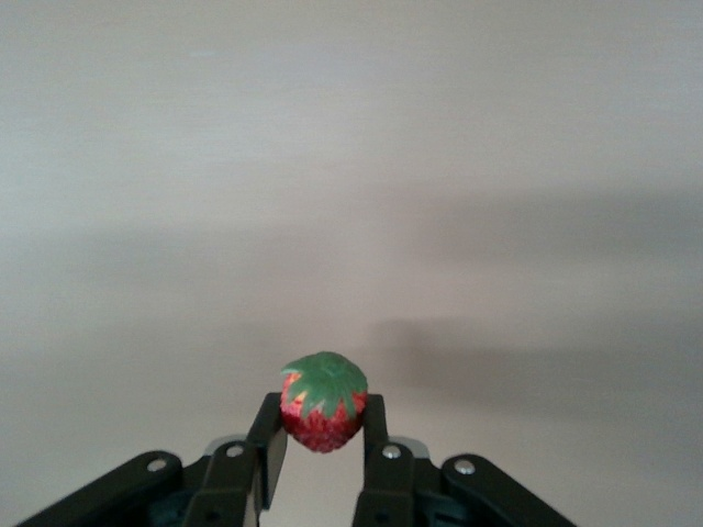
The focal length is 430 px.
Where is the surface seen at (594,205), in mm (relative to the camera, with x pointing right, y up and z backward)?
(103, 25, -181)

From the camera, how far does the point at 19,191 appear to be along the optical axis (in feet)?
0.77

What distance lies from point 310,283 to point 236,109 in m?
0.09

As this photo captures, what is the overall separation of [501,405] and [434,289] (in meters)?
0.07

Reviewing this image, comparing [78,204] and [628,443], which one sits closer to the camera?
[628,443]

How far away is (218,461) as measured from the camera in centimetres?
11.2

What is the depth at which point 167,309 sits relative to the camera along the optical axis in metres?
0.23

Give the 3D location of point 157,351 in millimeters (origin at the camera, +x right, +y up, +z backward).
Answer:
(-113, -50, -243)

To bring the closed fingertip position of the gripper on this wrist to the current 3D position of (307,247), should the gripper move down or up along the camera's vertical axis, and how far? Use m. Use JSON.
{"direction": "up", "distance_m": 0.068}

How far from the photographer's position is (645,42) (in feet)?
0.54

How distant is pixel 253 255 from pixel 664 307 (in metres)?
0.19

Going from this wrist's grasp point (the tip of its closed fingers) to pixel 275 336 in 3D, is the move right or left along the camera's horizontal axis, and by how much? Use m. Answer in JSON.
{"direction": "left", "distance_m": 0.031}

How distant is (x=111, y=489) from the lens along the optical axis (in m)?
0.10

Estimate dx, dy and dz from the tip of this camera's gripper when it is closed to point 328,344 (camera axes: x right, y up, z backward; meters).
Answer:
(-0.002, 0.019, -0.057)

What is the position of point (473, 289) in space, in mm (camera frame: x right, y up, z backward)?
(56, -11, -200)

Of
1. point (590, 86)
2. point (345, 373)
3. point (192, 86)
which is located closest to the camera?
point (345, 373)

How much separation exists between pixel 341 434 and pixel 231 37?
17.6cm

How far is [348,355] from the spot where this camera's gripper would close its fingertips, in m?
0.06

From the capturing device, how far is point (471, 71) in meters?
0.18

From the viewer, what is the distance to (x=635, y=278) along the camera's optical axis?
7.29 inches

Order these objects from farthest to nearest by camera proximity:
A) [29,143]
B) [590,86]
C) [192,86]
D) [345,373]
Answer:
1. [29,143]
2. [192,86]
3. [590,86]
4. [345,373]

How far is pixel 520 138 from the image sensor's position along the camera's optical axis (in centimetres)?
18.0

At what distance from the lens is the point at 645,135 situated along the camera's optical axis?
171mm

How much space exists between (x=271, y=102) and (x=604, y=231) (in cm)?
15.9

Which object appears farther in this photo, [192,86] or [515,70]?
[192,86]

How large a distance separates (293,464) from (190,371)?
80mm

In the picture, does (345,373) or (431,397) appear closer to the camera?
(345,373)
